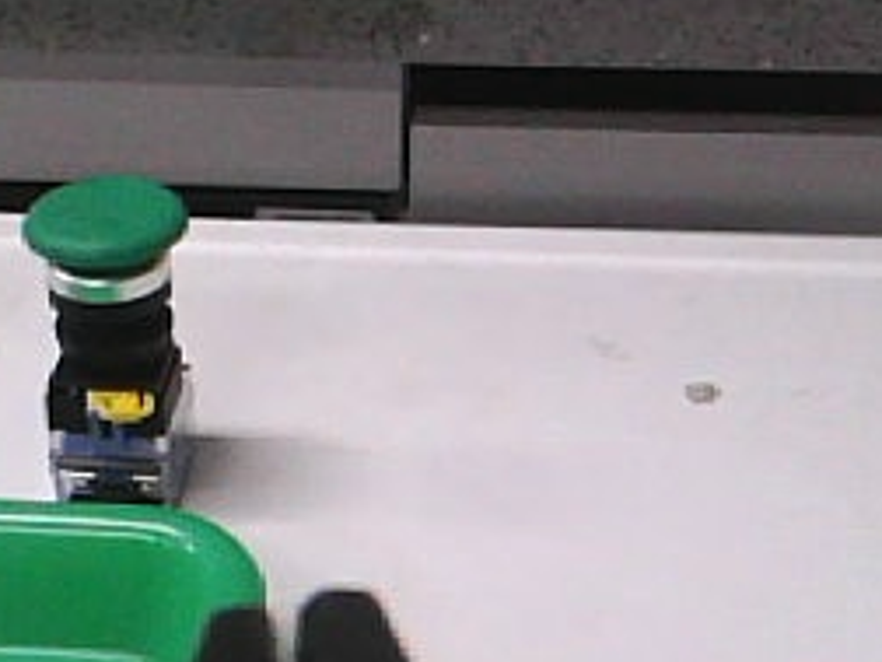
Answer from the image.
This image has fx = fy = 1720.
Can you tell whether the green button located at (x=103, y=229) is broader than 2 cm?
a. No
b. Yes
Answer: b.
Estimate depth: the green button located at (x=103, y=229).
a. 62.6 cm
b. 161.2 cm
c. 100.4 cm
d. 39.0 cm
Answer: d.
